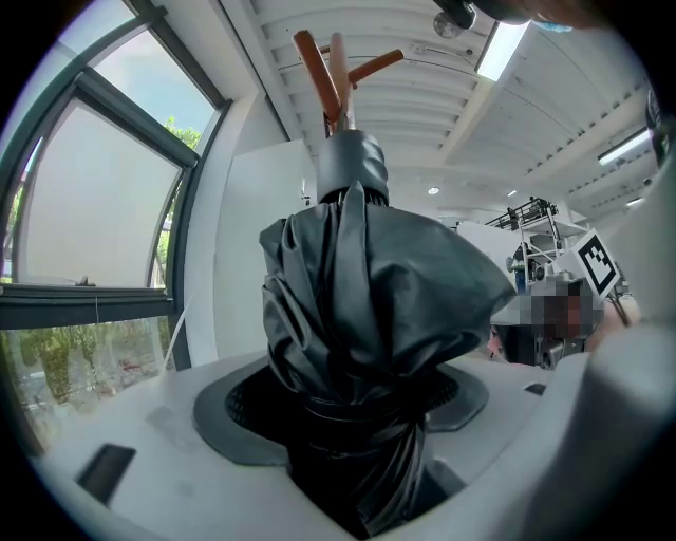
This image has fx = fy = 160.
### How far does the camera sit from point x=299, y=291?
The depth is 68 mm.

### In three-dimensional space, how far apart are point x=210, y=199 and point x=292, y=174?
468 mm or so.

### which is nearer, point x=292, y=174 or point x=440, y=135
point x=292, y=174

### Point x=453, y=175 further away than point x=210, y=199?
Yes.

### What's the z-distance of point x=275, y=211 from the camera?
That's 606 mm.

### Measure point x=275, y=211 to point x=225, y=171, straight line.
Around 448 mm.

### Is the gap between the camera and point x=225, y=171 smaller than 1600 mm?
Yes.

